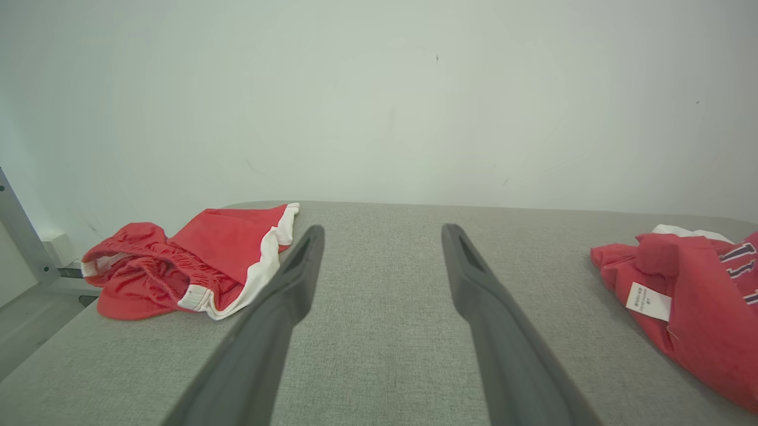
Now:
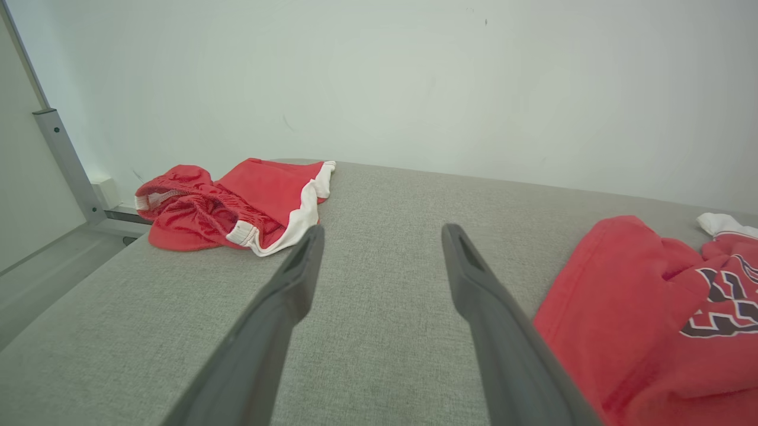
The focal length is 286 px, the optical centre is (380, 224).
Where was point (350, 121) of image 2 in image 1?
[313, 159]
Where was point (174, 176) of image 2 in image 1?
[124, 237]
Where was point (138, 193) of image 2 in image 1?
[85, 259]
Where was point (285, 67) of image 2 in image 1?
[244, 111]
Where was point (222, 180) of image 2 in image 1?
[176, 237]
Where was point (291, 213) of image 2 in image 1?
[249, 268]
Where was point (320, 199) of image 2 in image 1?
[282, 247]
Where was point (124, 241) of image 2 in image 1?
[80, 301]
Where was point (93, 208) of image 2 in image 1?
[45, 267]
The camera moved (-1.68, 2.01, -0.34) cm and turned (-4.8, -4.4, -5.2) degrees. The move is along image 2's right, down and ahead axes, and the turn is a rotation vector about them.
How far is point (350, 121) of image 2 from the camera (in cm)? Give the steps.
Same point in image 1: (313, 159)
Lens distortion: small
Corrected for the turn = (313, 159) rotated by (4.8, 4.4, 5.2) degrees = (342, 129)
Disparity in x = 342 − 350 = -8 px, too small to triangulate
Depth by eye ≈ 62.7 cm
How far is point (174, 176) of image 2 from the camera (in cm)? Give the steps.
Same point in image 1: (124, 237)
Lens distortion: too large to triangulate
Depth by eye ≈ 33.9 cm
